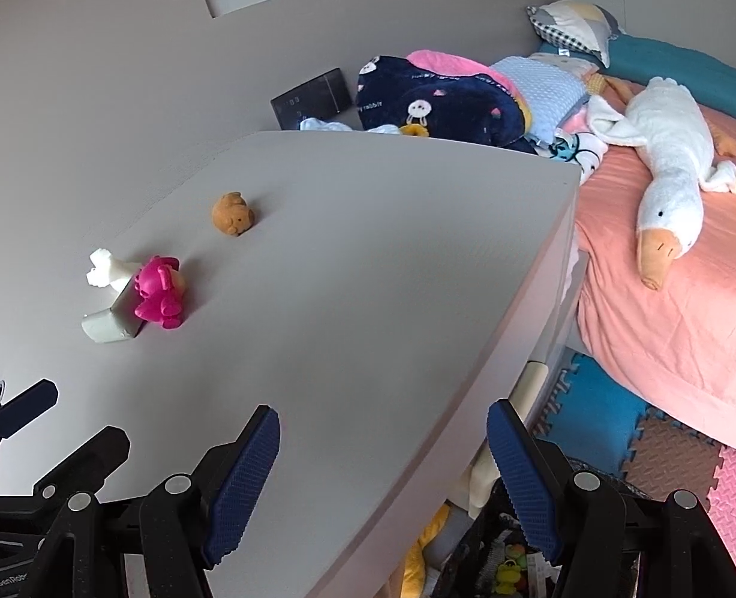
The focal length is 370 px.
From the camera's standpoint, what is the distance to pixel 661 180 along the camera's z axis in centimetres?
51.6

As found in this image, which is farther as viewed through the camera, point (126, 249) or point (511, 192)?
point (126, 249)

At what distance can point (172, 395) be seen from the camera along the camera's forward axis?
215mm

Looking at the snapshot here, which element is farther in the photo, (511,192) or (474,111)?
(474,111)

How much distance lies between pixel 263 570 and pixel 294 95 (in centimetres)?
65.0

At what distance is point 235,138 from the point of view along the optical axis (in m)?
0.522

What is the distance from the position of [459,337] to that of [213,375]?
15.3 cm

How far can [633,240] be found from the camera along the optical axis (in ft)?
1.788

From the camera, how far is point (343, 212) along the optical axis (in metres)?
0.300

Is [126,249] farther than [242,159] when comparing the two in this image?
No

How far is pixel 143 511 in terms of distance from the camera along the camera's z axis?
2.33 inches

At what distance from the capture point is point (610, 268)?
58.3 centimetres

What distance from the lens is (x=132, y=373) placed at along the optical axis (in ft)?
0.781

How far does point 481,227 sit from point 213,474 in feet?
0.739

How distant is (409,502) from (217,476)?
0.421 ft

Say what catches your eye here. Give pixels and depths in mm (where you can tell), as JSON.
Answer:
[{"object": "dark bin", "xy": [504, 567]}, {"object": "white goose plush", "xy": [666, 165], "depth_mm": 548}, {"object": "pink sheet", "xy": [714, 303]}, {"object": "tissue", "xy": [105, 270], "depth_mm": 279}]

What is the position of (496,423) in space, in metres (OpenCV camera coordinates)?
(0.040, 0.038, 0.104)

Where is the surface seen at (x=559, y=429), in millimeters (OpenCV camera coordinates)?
(481, 325, 793)
